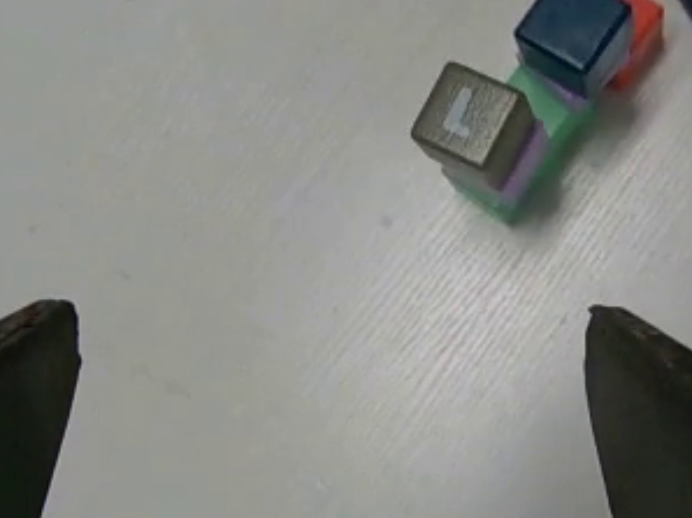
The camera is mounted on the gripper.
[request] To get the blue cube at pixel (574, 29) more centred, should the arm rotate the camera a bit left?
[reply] no
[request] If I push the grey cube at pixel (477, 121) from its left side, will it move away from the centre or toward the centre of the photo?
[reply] away from the centre
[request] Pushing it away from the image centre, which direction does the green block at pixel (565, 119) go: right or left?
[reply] right
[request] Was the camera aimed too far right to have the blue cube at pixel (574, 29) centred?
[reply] no
